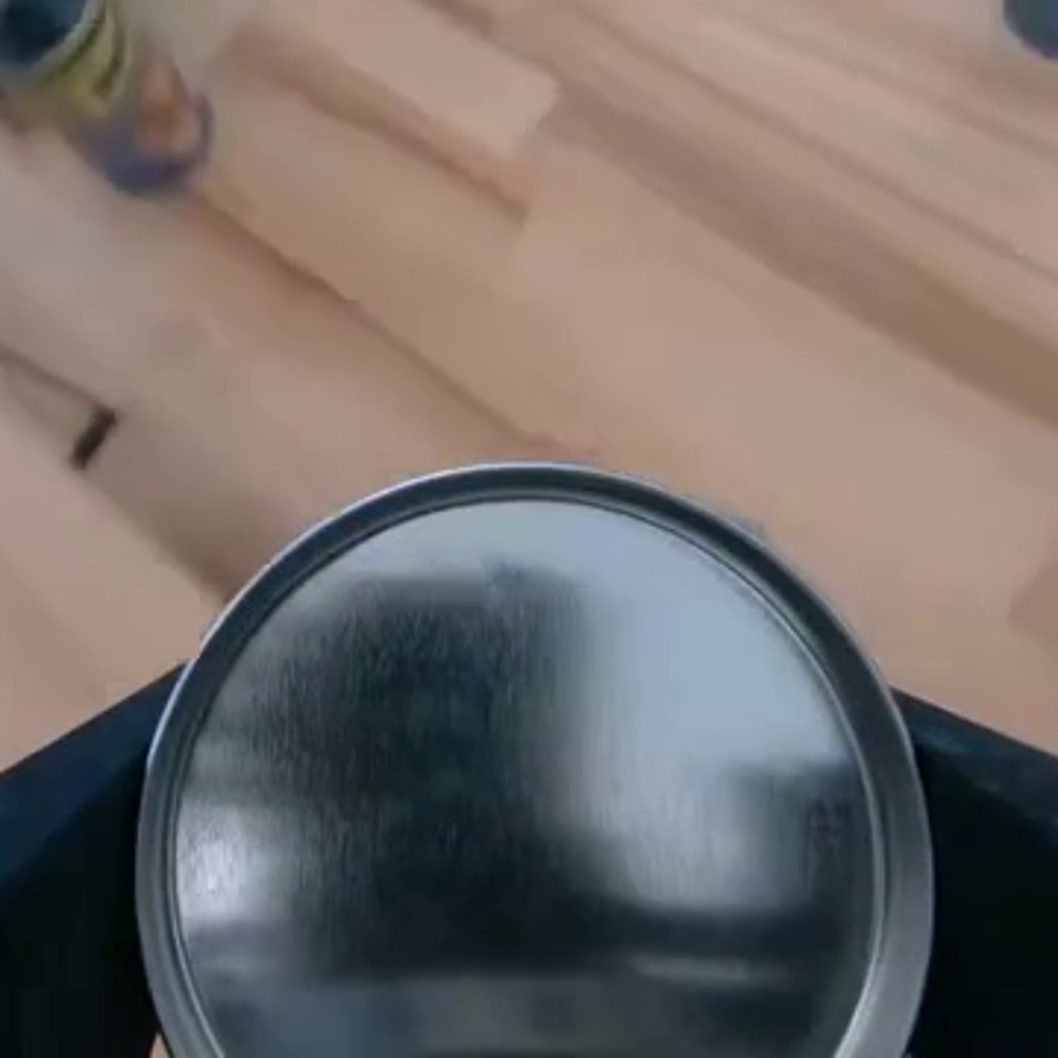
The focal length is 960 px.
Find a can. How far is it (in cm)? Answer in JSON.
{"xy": [536, 833], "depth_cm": 8.1}
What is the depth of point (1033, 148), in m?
0.360
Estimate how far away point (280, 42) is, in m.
0.477
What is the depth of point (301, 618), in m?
0.087
